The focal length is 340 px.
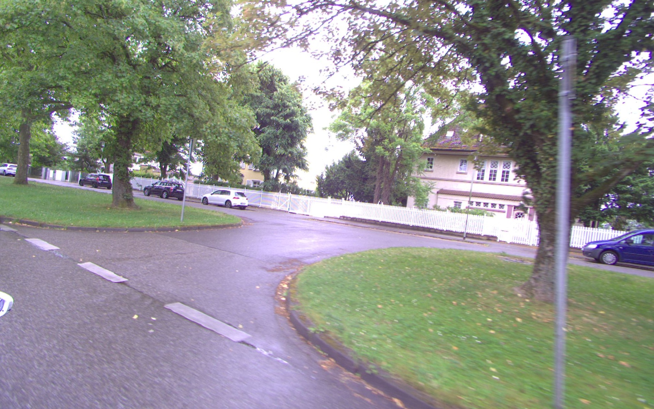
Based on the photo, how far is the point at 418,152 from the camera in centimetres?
2594

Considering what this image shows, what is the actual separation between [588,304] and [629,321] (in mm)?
745

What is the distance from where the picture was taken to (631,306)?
677 cm

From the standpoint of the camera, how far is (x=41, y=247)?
7117 millimetres

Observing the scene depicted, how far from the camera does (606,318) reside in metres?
5.55

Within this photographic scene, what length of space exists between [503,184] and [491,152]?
20560mm

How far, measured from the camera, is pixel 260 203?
3170cm

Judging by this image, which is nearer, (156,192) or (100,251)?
(100,251)

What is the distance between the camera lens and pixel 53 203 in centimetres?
1418

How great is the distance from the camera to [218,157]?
1575 centimetres

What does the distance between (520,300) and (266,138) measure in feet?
87.3

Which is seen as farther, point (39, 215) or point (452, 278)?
point (39, 215)

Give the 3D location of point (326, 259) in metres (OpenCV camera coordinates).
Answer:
(-0.06, 1.18, 9.02)

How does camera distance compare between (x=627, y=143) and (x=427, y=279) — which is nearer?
(x=627, y=143)

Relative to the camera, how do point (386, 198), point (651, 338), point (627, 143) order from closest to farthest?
1. point (627, 143)
2. point (651, 338)
3. point (386, 198)

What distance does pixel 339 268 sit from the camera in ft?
24.1

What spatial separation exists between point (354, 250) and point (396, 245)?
2702 millimetres

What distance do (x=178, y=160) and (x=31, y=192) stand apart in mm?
21446

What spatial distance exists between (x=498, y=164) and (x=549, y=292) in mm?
25662

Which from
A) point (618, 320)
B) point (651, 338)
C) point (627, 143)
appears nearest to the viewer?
point (627, 143)

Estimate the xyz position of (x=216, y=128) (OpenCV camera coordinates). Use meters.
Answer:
(-4.31, -3.13, 12.87)

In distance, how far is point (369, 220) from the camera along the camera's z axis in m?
26.6

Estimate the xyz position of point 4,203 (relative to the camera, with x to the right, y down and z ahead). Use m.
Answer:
(-12.30, -0.37, 12.78)
